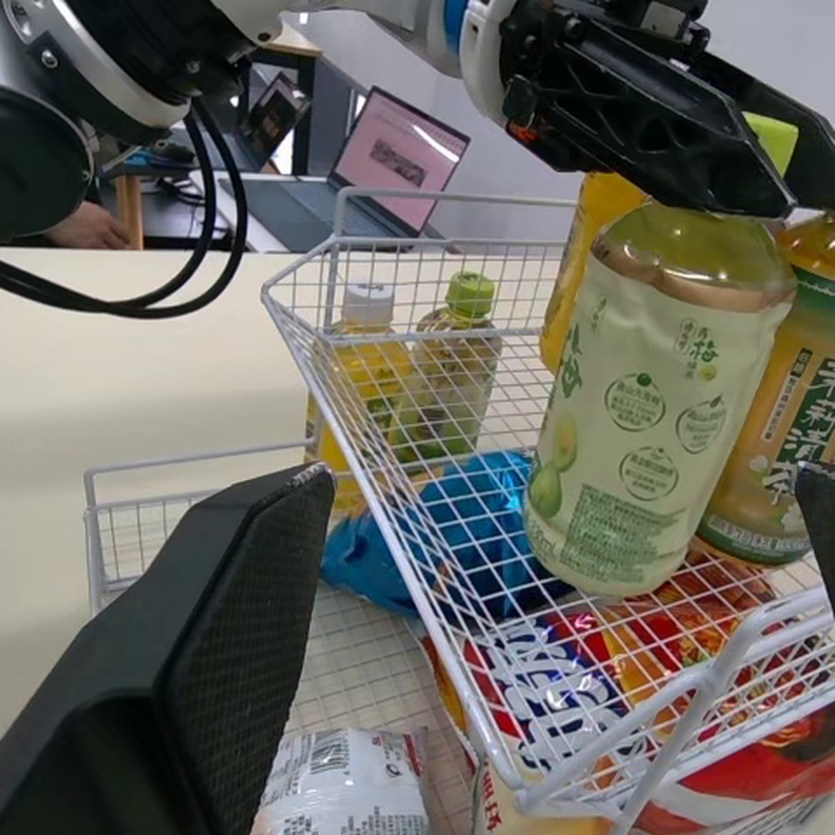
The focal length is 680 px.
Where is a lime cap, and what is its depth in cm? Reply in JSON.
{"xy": [468, 296], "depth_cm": 41.4}
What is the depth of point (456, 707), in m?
0.302
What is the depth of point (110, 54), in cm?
22.5
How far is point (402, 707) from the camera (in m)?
0.326
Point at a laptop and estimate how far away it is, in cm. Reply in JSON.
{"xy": [395, 148], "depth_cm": 123.3}
